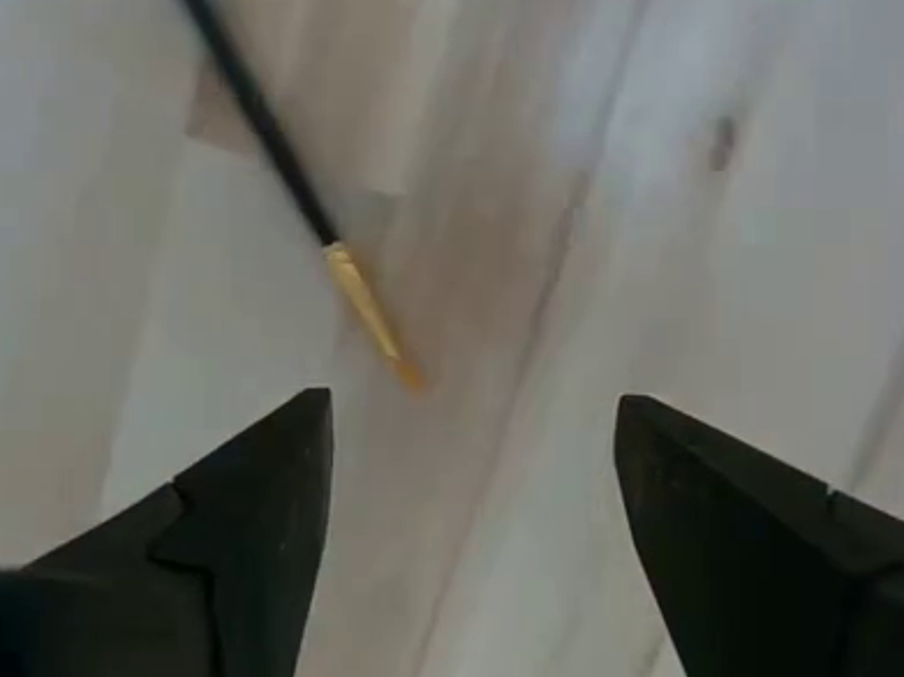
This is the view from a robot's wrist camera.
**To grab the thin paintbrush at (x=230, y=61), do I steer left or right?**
left

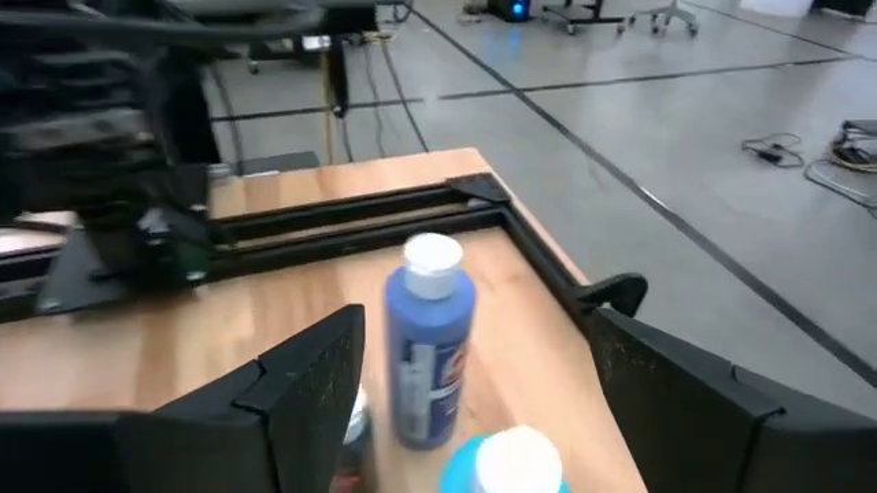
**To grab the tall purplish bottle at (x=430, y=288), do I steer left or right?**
left

